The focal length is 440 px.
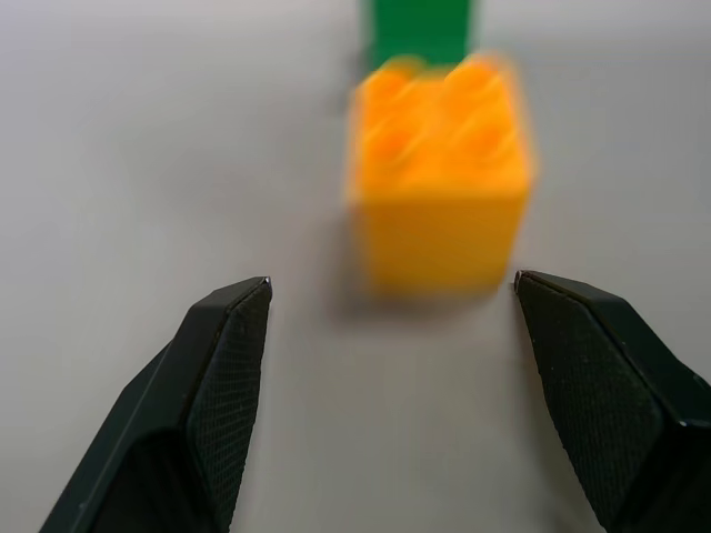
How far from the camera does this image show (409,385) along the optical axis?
0.311ft

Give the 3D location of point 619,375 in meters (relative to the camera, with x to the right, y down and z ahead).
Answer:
(0.039, 0.016, 0.064)

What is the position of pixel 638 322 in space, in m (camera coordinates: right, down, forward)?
(0.045, 0.009, 0.069)

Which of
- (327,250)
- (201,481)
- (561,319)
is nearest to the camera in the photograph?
(201,481)

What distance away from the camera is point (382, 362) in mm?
98

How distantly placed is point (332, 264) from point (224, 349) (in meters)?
0.047

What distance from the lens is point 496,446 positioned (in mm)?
85

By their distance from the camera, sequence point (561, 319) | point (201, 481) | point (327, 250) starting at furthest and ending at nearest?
point (327, 250) → point (561, 319) → point (201, 481)

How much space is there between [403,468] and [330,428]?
1.7cm

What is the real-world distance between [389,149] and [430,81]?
0.020 m

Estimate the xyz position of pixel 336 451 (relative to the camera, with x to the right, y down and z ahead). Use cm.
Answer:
(-0.4, 3.7, 8.8)

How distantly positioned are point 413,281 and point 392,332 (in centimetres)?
1.3

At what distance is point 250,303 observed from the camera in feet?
0.294

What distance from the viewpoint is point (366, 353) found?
9.9cm

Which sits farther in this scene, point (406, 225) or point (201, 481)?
point (406, 225)

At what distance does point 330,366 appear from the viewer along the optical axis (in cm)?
9.8

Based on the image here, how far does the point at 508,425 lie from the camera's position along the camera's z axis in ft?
0.284

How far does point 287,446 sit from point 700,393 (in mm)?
70

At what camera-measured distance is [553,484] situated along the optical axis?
0.261ft

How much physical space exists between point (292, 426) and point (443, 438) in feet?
0.102

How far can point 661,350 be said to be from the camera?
0.064 m

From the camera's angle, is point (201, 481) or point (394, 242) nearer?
point (201, 481)

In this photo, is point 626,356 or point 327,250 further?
point 327,250
